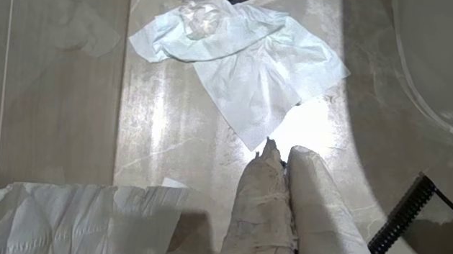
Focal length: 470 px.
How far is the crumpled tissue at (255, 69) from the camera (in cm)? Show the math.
Real span ~ 19.8 cm
Opposite edges: (181, 6), (297, 104)
Span in the image = sqrt((297 - 181)**2 + (104 - 6)**2) = 152 px
Depth = focal length * real span / span in the image = 470 * 19.8 / 152 = 61.2 cm
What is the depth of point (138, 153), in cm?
62.7
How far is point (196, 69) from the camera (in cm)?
61.7
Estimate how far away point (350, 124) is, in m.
0.609
